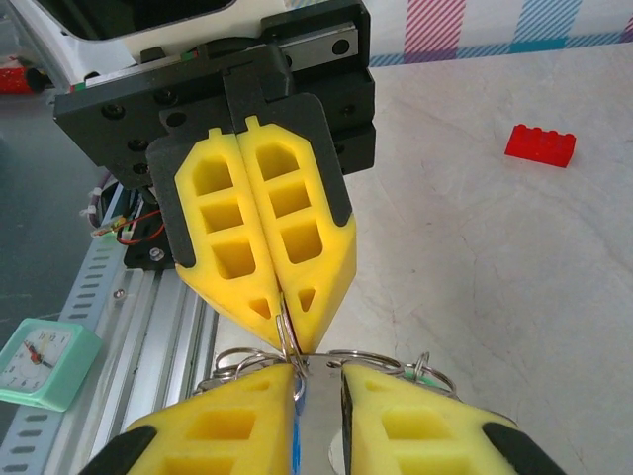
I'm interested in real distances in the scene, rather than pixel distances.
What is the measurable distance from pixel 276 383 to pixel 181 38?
11.6 cm

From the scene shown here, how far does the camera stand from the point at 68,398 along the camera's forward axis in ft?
0.964

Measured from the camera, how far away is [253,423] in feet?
0.219

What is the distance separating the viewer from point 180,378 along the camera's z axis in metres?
0.308

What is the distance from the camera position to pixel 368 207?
40.7 centimetres

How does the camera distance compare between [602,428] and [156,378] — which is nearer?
[602,428]

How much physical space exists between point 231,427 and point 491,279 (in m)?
0.316

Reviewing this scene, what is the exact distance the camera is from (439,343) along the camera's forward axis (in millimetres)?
306

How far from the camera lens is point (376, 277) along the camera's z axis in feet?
1.151

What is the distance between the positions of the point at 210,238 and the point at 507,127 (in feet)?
1.545

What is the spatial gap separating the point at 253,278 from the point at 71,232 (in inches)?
15.84

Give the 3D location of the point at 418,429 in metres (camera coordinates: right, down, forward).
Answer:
(0.020, 0.036, 0.072)

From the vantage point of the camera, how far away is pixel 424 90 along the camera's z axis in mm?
536

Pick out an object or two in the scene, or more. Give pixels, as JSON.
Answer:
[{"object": "keyring", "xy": [365, 356]}, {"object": "blue key", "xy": [300, 404]}]

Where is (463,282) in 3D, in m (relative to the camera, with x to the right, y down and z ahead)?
(0.133, 0.038, 0.339)

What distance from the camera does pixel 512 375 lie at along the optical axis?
28.5 centimetres

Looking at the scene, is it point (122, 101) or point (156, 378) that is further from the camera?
point (156, 378)

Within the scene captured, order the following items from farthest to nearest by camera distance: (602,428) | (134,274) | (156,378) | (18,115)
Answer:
(18,115)
(134,274)
(156,378)
(602,428)
